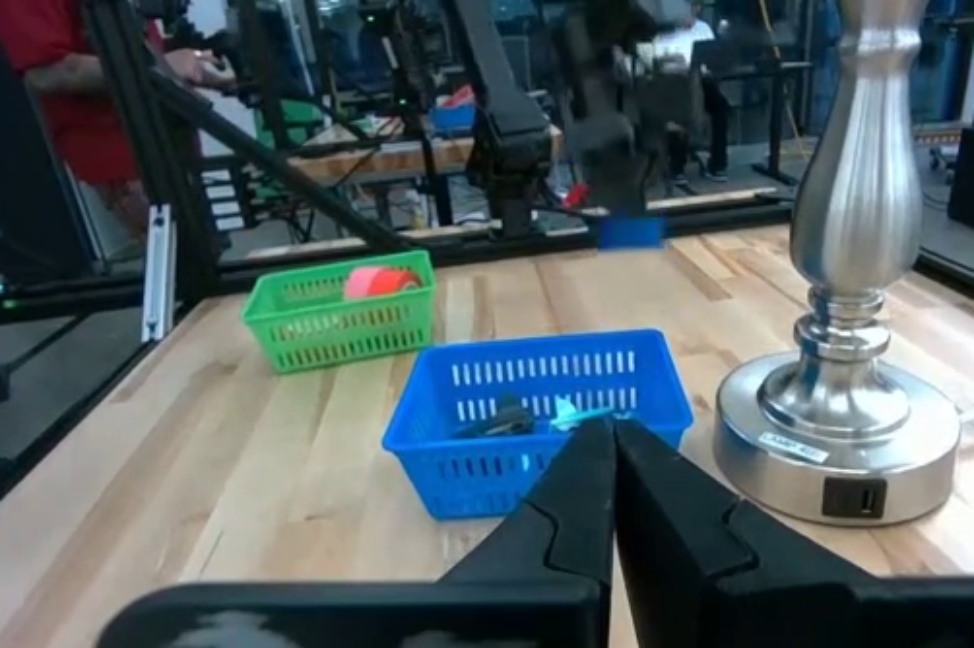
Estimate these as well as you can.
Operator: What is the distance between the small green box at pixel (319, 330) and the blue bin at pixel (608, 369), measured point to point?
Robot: 25.0 centimetres
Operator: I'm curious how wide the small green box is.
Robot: 14.3 centimetres
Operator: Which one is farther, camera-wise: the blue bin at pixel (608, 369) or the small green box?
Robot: The small green box
